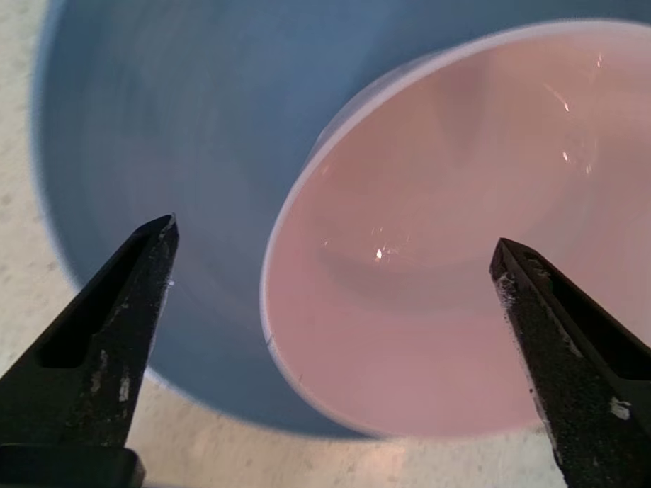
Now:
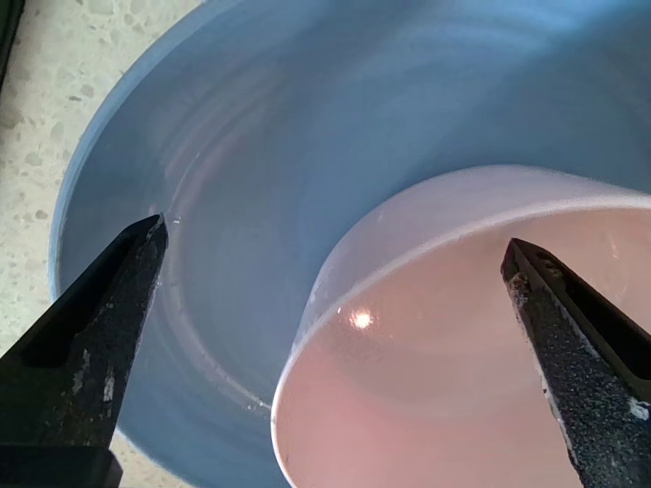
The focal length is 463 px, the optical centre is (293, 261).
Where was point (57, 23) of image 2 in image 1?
out of view
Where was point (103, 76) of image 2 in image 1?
out of view
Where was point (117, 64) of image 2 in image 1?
out of view
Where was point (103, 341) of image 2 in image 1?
on the gripper
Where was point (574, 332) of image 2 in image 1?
on the gripper
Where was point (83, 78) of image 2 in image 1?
out of view
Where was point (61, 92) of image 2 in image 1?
out of view
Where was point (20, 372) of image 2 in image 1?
on the gripper
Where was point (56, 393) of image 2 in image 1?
on the gripper
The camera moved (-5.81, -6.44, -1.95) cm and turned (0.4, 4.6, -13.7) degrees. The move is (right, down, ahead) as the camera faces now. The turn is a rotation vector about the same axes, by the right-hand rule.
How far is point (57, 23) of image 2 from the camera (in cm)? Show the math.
In image 1: out of view, so can't triangulate
Estimated depth ≈ 12.0 cm
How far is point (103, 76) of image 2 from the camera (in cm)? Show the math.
In image 1: out of view, so can't triangulate
Estimated depth ≈ 12.7 cm
